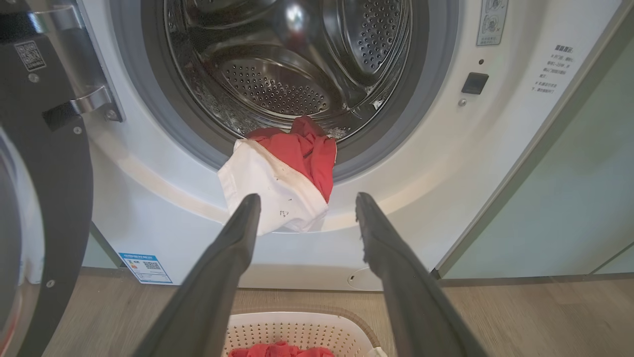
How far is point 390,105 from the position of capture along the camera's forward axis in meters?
0.29

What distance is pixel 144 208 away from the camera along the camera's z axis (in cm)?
35.3

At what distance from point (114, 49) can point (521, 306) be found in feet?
3.00

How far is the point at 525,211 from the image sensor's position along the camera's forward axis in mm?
381

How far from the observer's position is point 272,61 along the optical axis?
578 millimetres

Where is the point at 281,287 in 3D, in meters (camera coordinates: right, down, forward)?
(-0.077, 0.249, 0.529)

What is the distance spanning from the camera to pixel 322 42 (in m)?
0.54

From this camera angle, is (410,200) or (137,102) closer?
(137,102)

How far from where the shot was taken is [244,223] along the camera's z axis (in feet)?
0.28

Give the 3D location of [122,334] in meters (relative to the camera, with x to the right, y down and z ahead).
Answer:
(-0.391, 0.323, 0.464)

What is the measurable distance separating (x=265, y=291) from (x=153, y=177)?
1.150 feet

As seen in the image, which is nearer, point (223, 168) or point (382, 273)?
point (382, 273)

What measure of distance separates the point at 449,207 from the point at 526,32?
0.23 meters

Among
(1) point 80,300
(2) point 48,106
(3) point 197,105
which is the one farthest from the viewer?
(1) point 80,300

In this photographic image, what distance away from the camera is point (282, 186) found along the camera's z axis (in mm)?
303

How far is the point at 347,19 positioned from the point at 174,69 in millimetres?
385

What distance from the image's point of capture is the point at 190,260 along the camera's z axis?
0.45m
